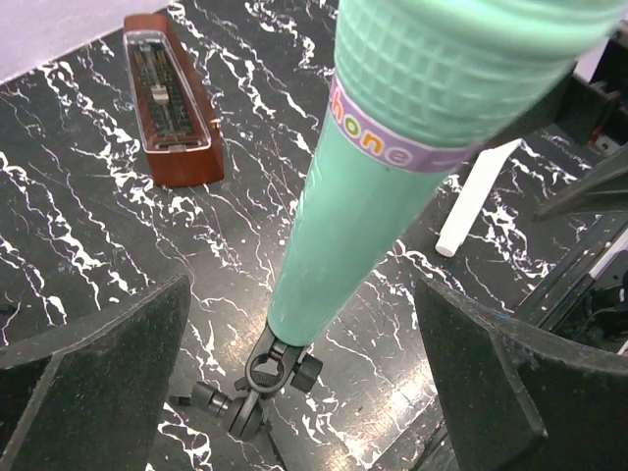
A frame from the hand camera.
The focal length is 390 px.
In this image, which is closer: the point at (92, 145) or the point at (77, 329)?
the point at (77, 329)

In this image, which is closer: the point at (208, 344) or the point at (31, 136)?
the point at (208, 344)

In this image, which is closer: the point at (506, 446) or the point at (117, 78)?
the point at (506, 446)

Between the point at (31, 136) and the point at (506, 446), what's the distance?
approx. 635 mm

Depth estimate for the point at (430, 352), please.
approx. 134 mm

